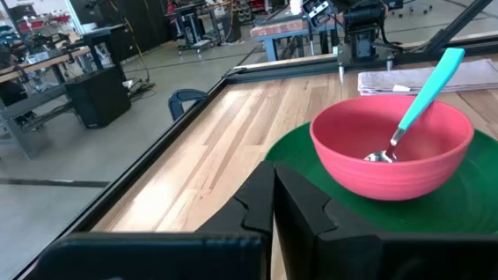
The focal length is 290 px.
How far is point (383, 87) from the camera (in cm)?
53.9
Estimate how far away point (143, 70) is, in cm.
513.9
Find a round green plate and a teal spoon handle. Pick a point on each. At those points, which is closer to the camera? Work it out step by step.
Round green plate: at (476, 204), depth ≈ 25.9 cm
Teal spoon handle: at (451, 59), depth ≈ 28.7 cm
Comparison: 25.9 < 28.7
Closer: round green plate
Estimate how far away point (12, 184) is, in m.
2.650
